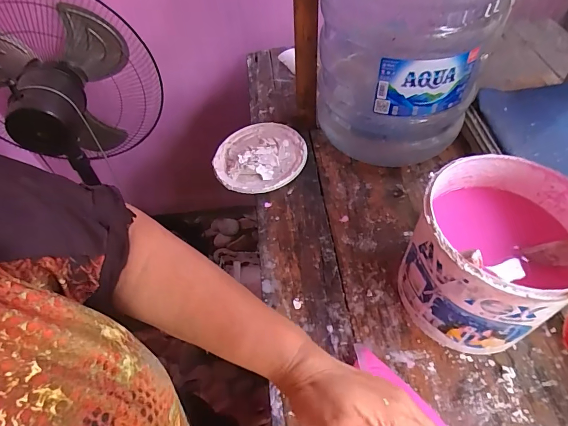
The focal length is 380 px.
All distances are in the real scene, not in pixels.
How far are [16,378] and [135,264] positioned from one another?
5.69 inches

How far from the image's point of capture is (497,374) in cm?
47.5

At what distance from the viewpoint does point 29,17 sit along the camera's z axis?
26.45 inches

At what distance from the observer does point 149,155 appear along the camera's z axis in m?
1.316

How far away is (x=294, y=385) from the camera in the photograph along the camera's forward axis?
0.286m

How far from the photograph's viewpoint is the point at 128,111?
90.3 centimetres

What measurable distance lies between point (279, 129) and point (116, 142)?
18.42 inches

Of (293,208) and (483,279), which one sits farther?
(293,208)

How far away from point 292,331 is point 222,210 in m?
1.164

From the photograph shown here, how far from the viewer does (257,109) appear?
2.591 feet

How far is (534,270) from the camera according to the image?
419mm

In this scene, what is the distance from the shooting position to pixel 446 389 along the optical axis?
1.534 feet

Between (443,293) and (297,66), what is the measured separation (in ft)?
1.485

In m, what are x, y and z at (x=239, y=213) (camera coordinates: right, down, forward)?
(-0.171, -0.003, 1.436)

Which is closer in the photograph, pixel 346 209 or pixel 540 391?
pixel 540 391

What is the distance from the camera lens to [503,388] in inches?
18.32

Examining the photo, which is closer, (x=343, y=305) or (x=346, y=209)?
(x=343, y=305)

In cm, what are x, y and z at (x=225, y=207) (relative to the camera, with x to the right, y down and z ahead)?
(-22.7, -2.4, 143.6)

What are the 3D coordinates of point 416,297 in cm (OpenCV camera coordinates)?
(16.7, 10.5, 48.5)

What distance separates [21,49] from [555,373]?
41.60 inches

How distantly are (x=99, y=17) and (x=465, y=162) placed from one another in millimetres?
730

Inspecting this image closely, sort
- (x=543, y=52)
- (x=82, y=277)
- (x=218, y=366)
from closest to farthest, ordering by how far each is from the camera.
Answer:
(x=82, y=277), (x=543, y=52), (x=218, y=366)

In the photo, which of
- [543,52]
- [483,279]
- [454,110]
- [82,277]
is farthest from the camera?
[543,52]
